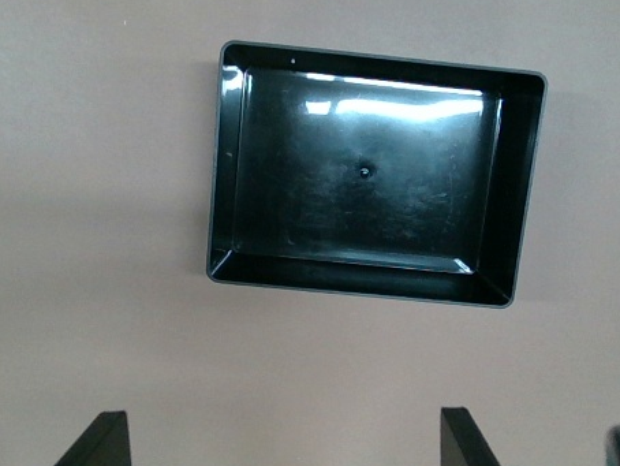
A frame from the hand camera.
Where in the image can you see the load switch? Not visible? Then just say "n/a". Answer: n/a
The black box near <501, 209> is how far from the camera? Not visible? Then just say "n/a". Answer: 59.2 centimeters.
